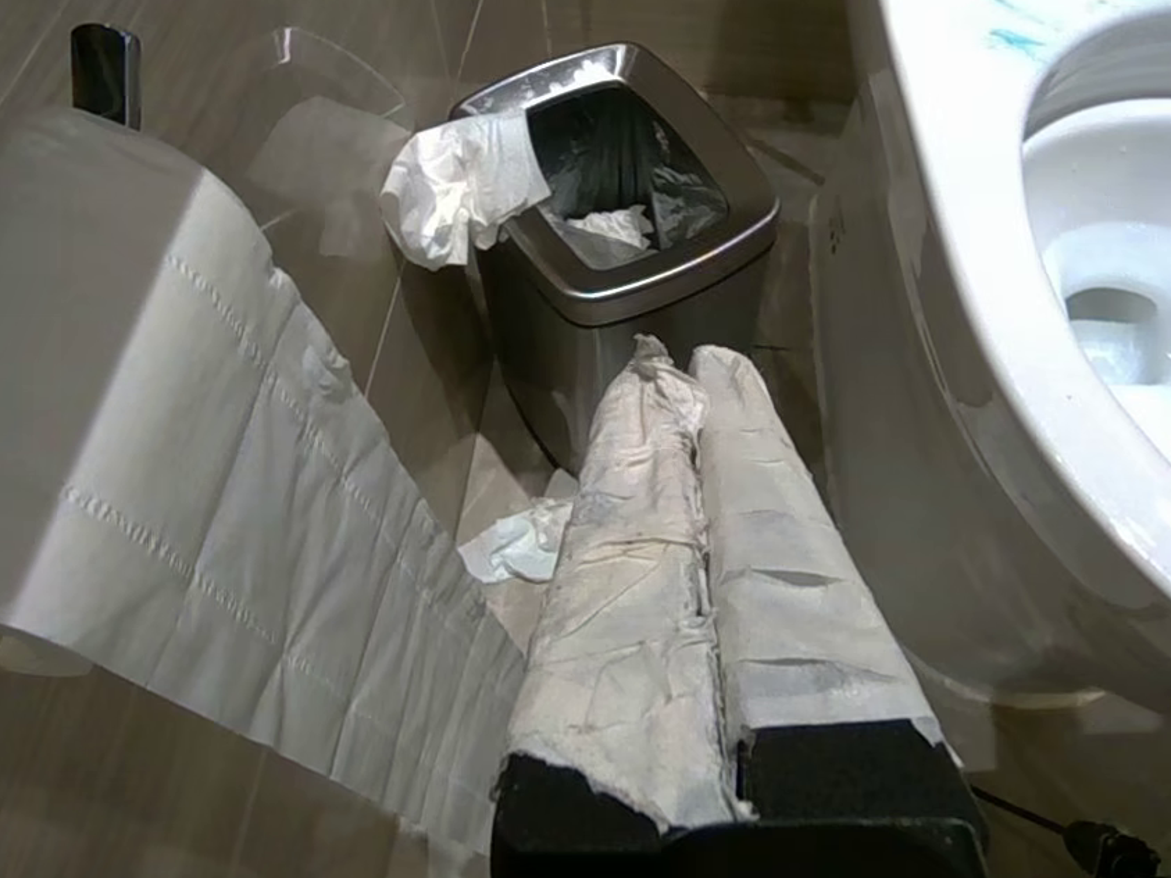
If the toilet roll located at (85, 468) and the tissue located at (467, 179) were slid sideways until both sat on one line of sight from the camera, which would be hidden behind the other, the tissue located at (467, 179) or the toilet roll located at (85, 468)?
the tissue
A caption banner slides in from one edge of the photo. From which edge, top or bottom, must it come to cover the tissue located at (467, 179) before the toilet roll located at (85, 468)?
top
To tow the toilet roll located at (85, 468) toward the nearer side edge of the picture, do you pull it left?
yes
